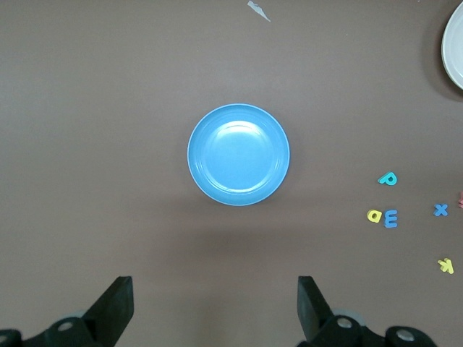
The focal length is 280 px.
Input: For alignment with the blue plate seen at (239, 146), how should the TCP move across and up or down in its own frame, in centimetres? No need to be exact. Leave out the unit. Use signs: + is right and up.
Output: (2, 9)
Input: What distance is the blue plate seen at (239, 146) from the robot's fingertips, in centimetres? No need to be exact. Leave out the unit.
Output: 41
